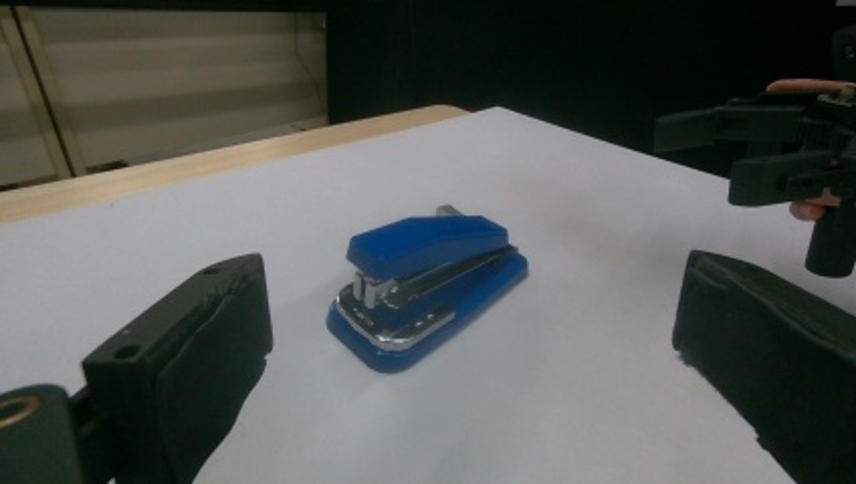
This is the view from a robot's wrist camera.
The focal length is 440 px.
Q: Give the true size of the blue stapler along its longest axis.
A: End to end, the blue stapler spans about 11.3 cm.
